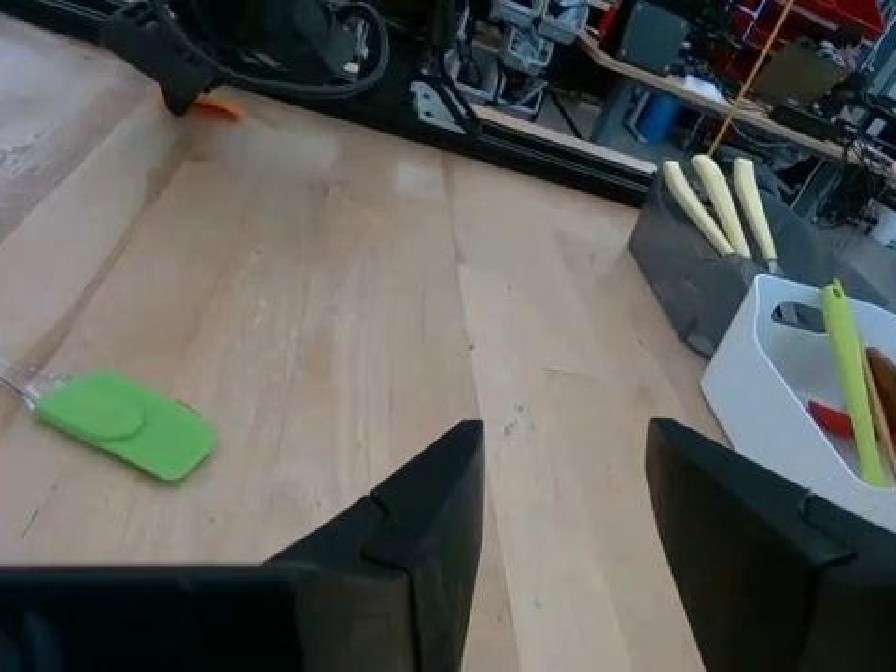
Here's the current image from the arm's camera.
(1) Does a forward move of 7 in leave the gripper's fingertips short of the green spatula seen at column 111, row 411? Return a boolean.
Solution: False
(2) Along the image's horizontal axis, which side of the green spatula seen at column 111, row 411 do the jaws fall on?
Solution: Right
